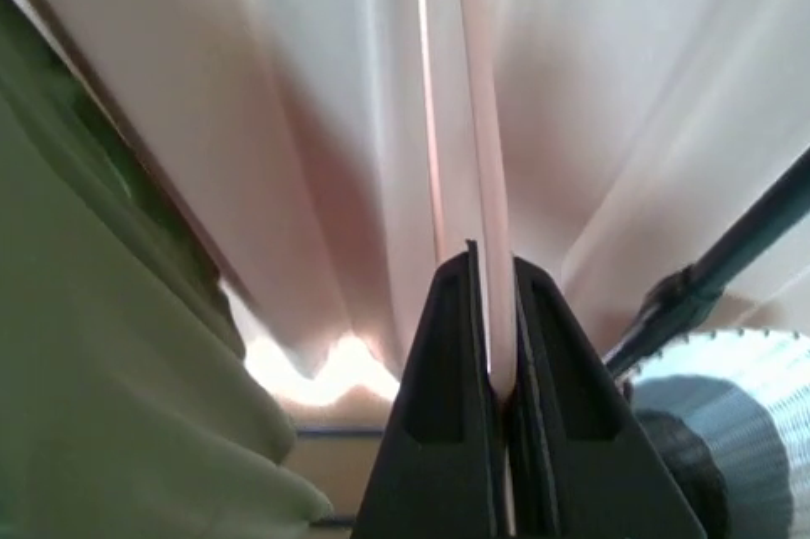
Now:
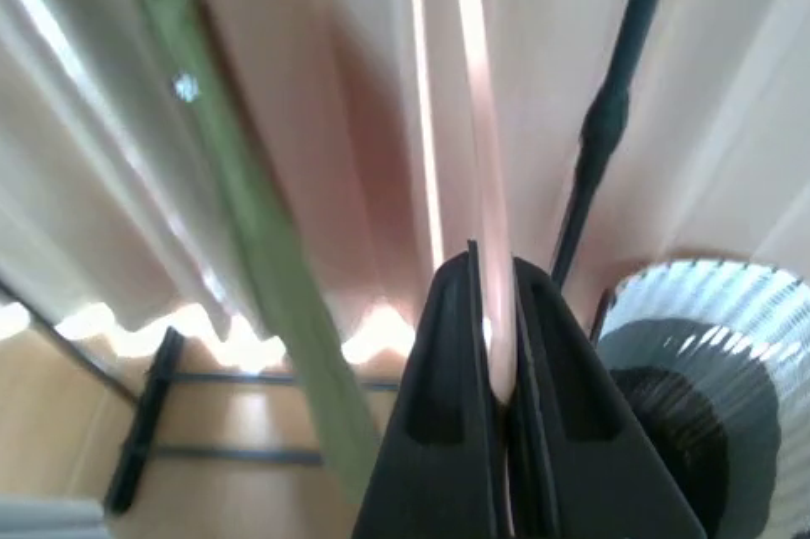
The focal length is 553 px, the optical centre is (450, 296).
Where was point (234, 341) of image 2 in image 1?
hidden
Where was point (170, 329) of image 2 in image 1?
hidden
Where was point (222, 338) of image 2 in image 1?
hidden
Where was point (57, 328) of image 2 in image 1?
out of view
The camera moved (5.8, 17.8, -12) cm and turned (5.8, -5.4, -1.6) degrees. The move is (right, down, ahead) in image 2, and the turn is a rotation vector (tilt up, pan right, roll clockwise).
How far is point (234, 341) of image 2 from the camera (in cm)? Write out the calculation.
Same point in image 1: hidden, so can't triangulate
Depth by eye ~ 114.8 cm
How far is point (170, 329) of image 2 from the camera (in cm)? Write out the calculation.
Same point in image 1: hidden, so can't triangulate
Depth by eye ~ 112.8 cm
